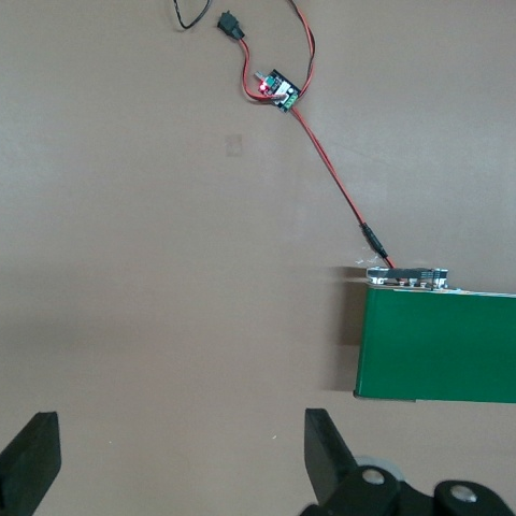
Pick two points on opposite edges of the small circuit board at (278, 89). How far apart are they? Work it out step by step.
Physical span ~ 6.4 cm
Opposite edges: (257, 72), (293, 102)
Span in the image = sqrt((293 - 257)**2 + (102 - 72)**2) = 47 px
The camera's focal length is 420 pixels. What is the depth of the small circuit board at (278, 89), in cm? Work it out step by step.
Distance from the camera = focal length * physical span / span in the image = 420 * 6.4 / 47 = 57.2 cm
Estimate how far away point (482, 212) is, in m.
0.597
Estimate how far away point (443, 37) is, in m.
0.563
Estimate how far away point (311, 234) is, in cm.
59.4
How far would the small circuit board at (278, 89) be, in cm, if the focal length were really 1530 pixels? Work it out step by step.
Distance from the camera = focal length * physical span / span in the image = 1530 * 6.4 / 47 = 208.3 cm
